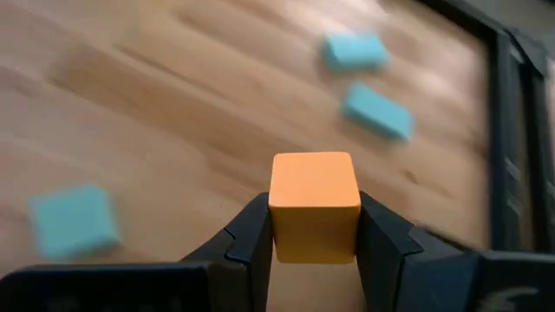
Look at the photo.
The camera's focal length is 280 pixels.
less depth (the teal block at <75, 229> vs the orange block at <315, 198>):
The orange block.
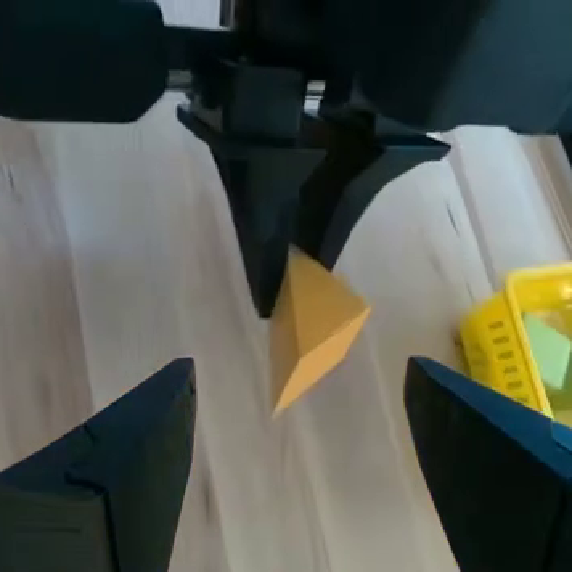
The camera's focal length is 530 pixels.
less depth (the orange block at <320, 312> vs the light green block at <548, 344>):
The orange block.
